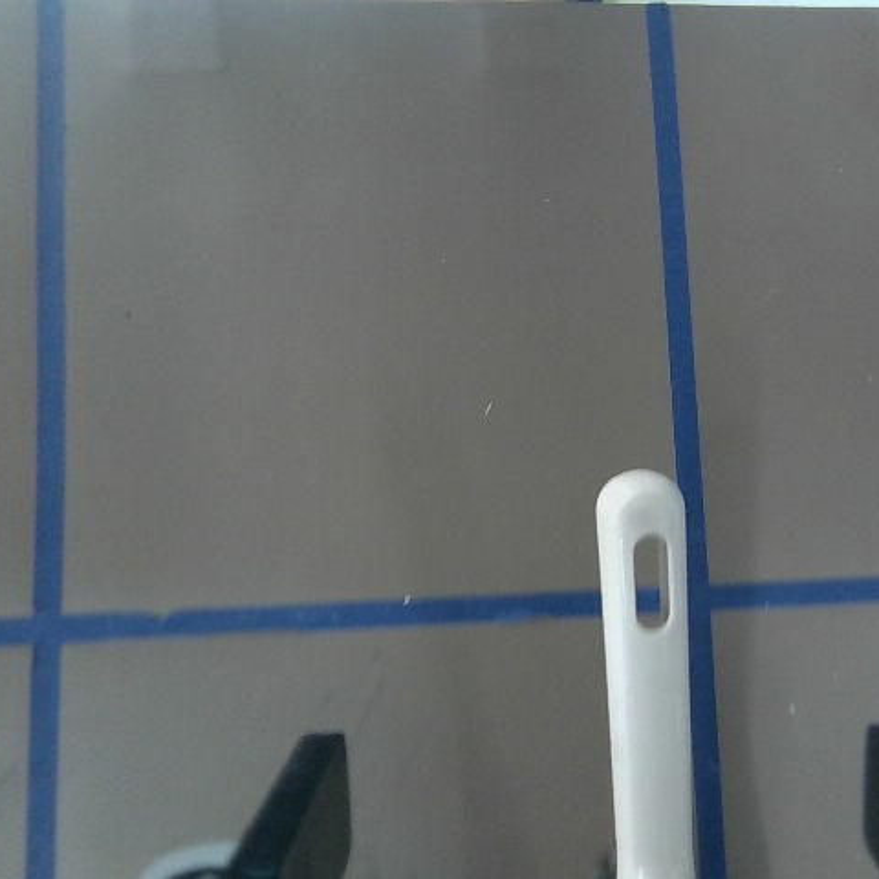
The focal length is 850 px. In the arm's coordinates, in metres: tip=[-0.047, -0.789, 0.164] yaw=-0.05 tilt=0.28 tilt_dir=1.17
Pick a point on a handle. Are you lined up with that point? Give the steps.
Handle: pixel (638, 504)
Spot straight below the gripper: (535, 667)
Gap right in the image ≈ 0.040 m
Gap up in the image ≈ 0.059 m
Image right, in the arm's axes = (cos(yaw), sin(yaw)) = (cos(-0.05), sin(-0.05)) = (0.999, -0.050)
Image up, in the arm's axes = (-sin(yaw), cos(yaw)) = (0.050, 0.999)
Move = gap right × image right + gap up × image up = 0.040 × (0.999, -0.050) + 0.059 × (0.050, 0.999) = (0.043, 0.057) m
Target = tip + move = (-0.047, -0.789) + (0.043, 0.057) = (-0.004, -0.732) m
Length of the move = √(0.043² + 0.057²) = 0.071 m
Lined up (within 0.02 m)? 0.071 ≥ 0.02, so no
